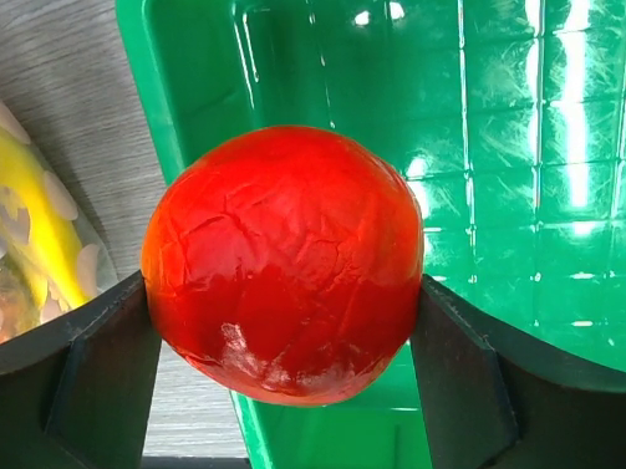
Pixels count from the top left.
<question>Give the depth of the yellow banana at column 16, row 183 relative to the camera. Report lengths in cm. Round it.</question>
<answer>20 centimetres.</answer>
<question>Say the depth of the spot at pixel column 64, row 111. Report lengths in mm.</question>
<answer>231 millimetres.</answer>
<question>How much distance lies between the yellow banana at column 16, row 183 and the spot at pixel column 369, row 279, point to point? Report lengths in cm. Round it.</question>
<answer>17 centimetres.</answer>
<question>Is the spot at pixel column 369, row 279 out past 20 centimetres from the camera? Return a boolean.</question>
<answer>False</answer>
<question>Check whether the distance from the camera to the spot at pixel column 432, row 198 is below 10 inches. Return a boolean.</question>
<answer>True</answer>
